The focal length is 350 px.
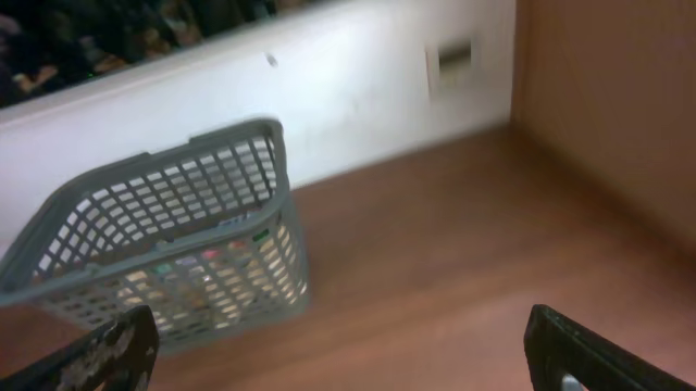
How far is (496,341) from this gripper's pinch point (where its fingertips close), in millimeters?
534

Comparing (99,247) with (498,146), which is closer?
(99,247)

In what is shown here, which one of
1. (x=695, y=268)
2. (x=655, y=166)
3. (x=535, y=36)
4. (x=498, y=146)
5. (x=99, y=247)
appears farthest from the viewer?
(x=498, y=146)

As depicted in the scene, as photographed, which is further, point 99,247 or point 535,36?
point 535,36

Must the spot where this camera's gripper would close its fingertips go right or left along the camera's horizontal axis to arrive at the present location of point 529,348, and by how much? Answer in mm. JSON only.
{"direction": "right", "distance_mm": 45}

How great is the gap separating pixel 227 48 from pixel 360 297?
56.0 centimetres

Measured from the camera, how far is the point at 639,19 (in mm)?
543

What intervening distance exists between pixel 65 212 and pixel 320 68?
22.19 inches

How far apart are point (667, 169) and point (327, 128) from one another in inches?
25.89

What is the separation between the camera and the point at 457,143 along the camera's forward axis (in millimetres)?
935

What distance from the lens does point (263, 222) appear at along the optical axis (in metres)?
0.461

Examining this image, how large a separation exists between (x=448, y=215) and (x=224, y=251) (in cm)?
47.2

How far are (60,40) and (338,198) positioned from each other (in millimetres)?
650

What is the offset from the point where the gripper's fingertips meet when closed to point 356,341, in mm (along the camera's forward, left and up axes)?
(492, -19, -211)

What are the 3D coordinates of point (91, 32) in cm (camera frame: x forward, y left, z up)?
(68.2, 49.4, 31.7)

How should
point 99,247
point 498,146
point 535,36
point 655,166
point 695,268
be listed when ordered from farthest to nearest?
point 498,146 > point 535,36 > point 99,247 > point 655,166 > point 695,268

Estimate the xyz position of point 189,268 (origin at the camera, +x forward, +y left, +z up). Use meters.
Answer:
(0.489, 0.216, -0.104)

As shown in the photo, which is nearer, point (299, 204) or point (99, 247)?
point (99, 247)

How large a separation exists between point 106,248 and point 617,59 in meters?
1.016

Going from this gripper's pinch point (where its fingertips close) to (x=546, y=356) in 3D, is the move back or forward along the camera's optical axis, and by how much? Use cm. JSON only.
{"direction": "back", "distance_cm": 1.7}

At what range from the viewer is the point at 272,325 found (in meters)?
0.645

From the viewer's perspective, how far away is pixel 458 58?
83.1 centimetres

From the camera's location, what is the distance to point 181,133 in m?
0.797

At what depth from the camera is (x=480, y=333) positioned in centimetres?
55.0

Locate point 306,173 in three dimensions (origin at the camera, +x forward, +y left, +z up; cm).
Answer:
(93.2, 10.2, 5.6)

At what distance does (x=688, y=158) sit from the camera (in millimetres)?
542

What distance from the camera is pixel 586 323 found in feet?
1.725
